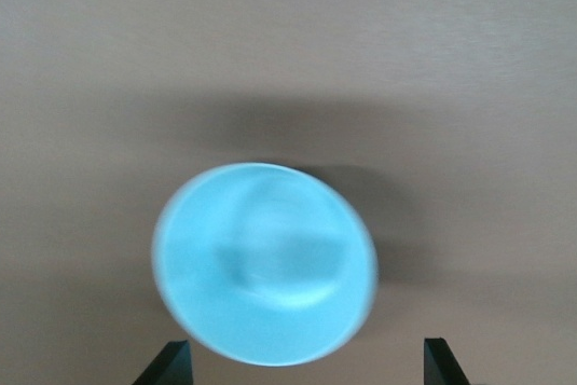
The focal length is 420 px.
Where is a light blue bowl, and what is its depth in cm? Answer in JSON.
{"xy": [264, 257], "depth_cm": 27.5}
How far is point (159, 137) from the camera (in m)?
0.264
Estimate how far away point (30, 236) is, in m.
0.292
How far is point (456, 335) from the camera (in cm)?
27.8
